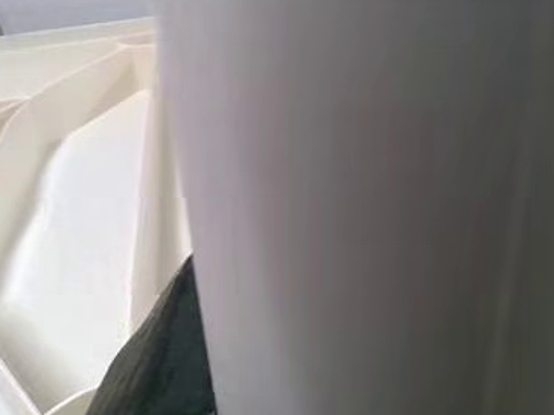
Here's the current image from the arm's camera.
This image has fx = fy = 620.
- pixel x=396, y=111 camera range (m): 0.043
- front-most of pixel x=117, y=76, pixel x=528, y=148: pixel x=528, y=148
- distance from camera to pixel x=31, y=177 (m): 0.308
